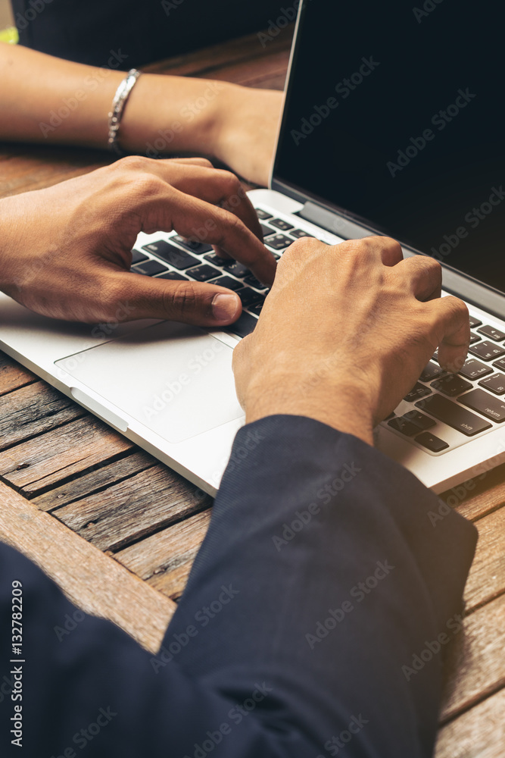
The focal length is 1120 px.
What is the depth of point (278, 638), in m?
0.420
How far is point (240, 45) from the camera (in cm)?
100.1
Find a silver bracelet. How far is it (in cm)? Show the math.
Position in the image: (120, 108)
Endpoints: (110, 148), (132, 68)
Span in the image = sqrt((132 - 110)**2 + (148 - 68)**2) = 83 px
Actual span ~ 6.0 cm
Depth = focal length * actual span / span in the image = 1120 * 6.0 / 83 = 81.0 cm
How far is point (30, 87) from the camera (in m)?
0.809
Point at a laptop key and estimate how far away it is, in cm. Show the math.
Position in the image: (453, 415)
Endpoints: (419, 400), (488, 428)
Span in the image = sqrt((488 - 419)**2 + (428 - 400)**2) = 74 px
Actual span ~ 3.6 cm
Depth = focal length * actual span / span in the image = 1120 * 3.6 / 74 = 54.5 cm
